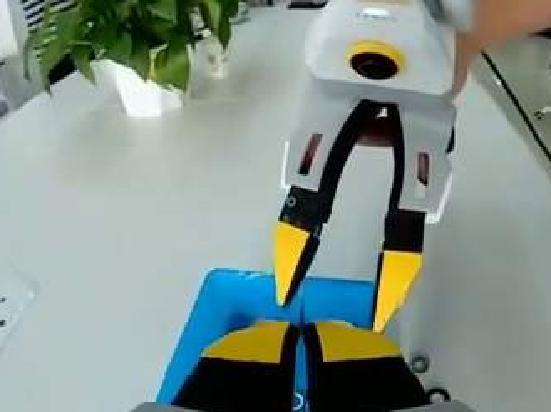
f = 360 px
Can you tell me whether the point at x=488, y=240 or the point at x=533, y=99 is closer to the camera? the point at x=488, y=240
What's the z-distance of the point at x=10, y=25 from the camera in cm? 191.4cm
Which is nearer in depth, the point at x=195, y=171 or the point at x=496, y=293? the point at x=496, y=293
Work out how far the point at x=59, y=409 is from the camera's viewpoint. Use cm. 21.2cm
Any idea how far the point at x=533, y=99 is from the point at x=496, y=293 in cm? 263.2cm
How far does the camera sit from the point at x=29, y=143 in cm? 60.4cm
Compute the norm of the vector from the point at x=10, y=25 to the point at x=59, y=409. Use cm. 297.1cm
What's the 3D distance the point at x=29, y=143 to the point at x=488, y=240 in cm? 80.2cm
